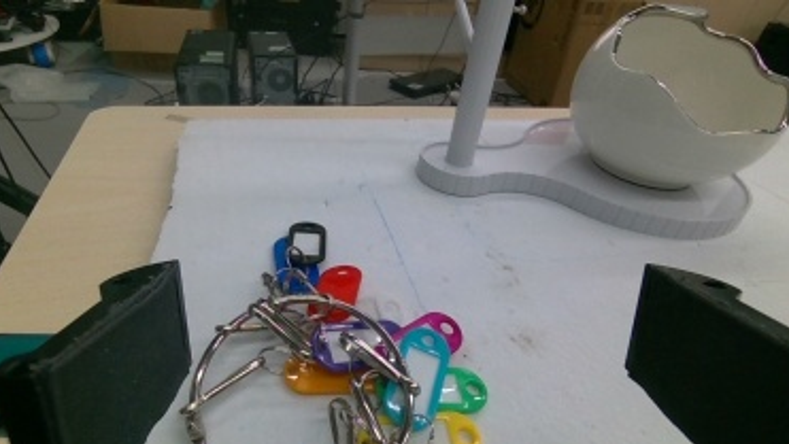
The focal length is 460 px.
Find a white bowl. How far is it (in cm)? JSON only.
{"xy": [658, 130], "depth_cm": 29.1}
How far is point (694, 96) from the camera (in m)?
0.358
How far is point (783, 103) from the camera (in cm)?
30.6
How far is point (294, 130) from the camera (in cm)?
38.8
